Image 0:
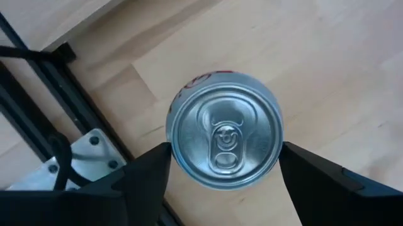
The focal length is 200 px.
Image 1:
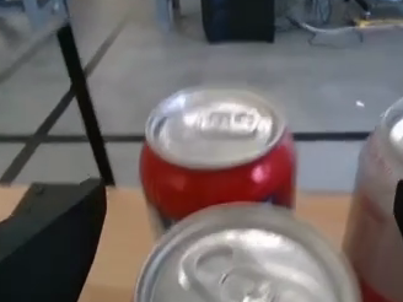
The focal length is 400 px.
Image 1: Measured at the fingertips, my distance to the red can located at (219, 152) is 4 cm.
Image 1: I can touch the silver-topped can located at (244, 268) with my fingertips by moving 0 cm to the left, 2 cm down and 1 cm back.
